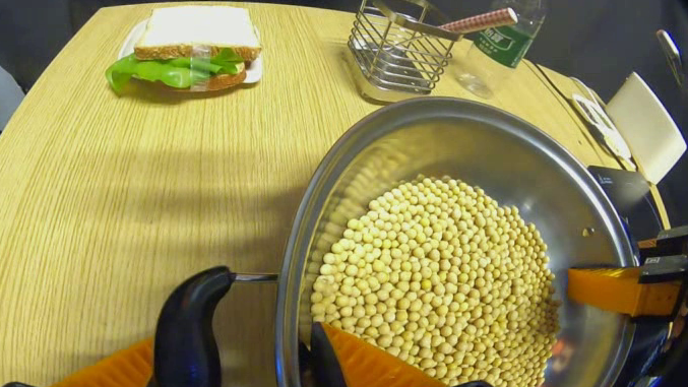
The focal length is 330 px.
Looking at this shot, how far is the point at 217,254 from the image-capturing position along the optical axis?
169 millimetres

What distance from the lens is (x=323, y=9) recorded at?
0.42 m

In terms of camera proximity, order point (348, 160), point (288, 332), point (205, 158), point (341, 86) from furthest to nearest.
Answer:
1. point (341, 86)
2. point (205, 158)
3. point (348, 160)
4. point (288, 332)

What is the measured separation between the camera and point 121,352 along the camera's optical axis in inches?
3.67

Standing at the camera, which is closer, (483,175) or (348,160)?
(348,160)

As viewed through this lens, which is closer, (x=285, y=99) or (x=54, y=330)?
(x=54, y=330)

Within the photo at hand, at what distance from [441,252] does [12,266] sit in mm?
269

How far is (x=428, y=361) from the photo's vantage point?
0.522ft

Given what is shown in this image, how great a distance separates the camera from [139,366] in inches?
3.47

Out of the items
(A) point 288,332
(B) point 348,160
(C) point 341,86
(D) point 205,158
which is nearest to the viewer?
(A) point 288,332

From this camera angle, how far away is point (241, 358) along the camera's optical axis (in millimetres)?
142

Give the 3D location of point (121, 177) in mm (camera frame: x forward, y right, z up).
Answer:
(174, -142, 12)

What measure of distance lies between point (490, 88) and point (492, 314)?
0.30 m

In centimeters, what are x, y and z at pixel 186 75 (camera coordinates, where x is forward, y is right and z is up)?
(20.6, -11.2, 10.1)

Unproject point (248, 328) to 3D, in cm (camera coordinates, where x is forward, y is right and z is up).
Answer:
(15.2, -4.5, -8.1)

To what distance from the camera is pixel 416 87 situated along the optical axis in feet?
0.95

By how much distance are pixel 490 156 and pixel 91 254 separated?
273mm

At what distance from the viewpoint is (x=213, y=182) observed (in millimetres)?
195

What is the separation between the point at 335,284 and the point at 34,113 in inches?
11.20

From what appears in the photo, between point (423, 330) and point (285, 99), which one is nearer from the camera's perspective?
point (423, 330)

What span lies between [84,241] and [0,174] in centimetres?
10.6

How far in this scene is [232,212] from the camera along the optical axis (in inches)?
7.38

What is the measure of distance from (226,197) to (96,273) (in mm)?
96
